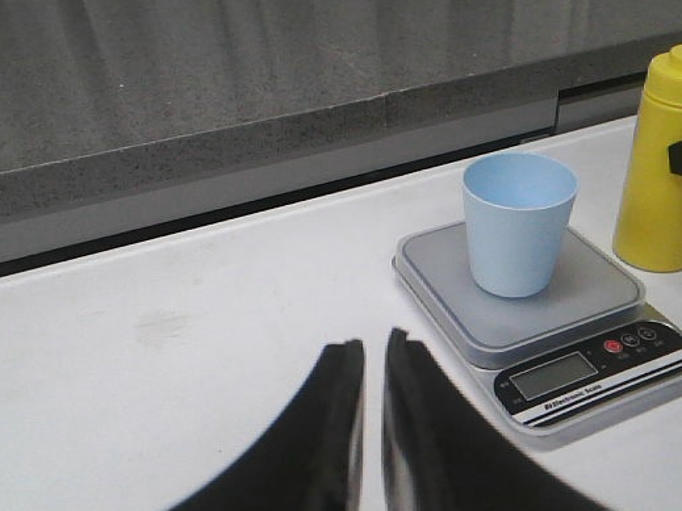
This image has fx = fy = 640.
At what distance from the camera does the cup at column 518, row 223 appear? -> 15.7 in.
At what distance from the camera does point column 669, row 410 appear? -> 16.0 in.
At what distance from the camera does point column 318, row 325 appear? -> 19.7 in.
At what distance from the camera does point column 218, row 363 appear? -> 18.8 in.
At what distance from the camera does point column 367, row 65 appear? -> 27.0 in.
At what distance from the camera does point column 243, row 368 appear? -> 18.5 in.
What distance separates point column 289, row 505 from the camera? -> 2.7 in.
